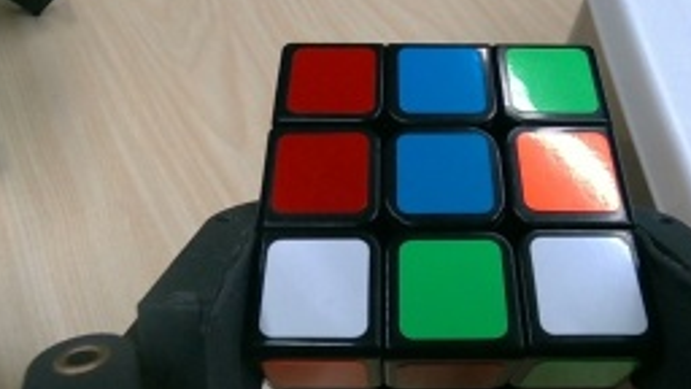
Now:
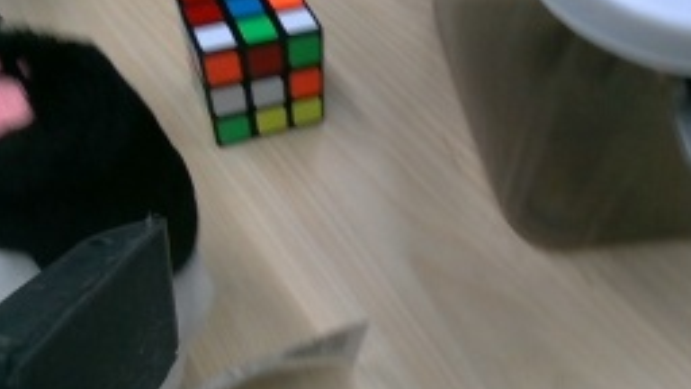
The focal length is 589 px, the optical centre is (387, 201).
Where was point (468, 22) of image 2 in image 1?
hidden
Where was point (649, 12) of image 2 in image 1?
out of view
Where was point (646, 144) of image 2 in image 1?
out of view
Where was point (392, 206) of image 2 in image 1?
out of view
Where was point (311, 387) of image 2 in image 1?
out of view
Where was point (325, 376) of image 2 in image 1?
out of view
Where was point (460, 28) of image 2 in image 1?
hidden
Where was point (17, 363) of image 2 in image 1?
on the gripper
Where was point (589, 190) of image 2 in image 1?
out of view
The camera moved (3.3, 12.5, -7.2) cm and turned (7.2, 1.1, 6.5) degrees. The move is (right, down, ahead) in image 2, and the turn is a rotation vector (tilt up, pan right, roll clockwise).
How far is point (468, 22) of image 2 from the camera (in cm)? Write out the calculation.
Same point in image 1: hidden, so can't triangulate
Depth ≈ 27.9 cm
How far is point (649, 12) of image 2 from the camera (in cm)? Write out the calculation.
Same point in image 1: out of view, so can't triangulate
Depth ≈ 14.6 cm
